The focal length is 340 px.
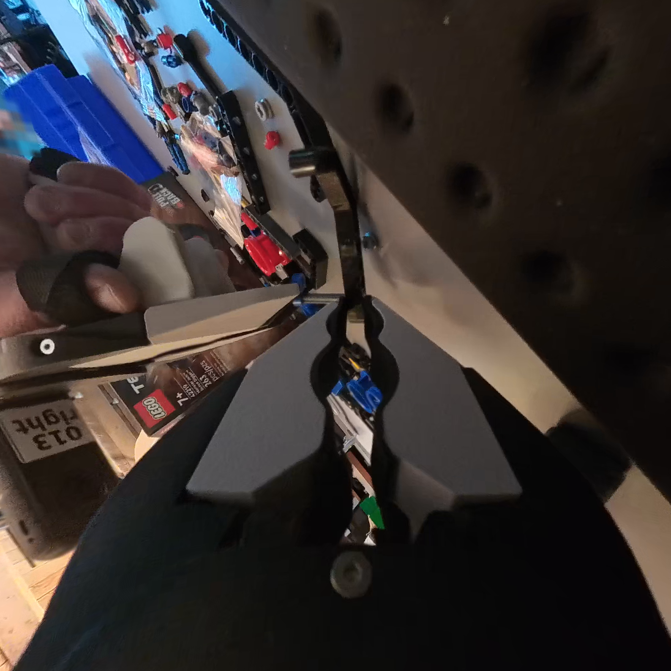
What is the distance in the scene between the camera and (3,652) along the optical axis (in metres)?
2.71

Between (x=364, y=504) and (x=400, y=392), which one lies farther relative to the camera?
(x=364, y=504)

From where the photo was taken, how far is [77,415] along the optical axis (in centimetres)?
21.1

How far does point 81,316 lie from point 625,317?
173mm

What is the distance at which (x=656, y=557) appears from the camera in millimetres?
115

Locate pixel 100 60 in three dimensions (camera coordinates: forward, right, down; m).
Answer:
(0.361, -0.234, -0.277)

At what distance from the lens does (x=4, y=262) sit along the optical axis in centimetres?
15.6

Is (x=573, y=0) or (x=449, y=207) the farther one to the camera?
(x=449, y=207)

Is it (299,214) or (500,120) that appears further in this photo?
(299,214)

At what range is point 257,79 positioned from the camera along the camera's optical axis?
0.463 feet

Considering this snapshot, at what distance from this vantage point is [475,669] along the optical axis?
3.9 cm

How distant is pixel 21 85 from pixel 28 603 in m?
3.89

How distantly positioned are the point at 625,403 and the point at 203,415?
9.1cm

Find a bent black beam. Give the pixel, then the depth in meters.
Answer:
(347, 221), 0.129 meters

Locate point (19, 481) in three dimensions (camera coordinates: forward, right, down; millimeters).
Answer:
(172, -149, 70)

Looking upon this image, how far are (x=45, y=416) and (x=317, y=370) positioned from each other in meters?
0.19

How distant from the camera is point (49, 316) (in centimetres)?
14.1

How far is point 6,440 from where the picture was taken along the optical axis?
17.6 centimetres
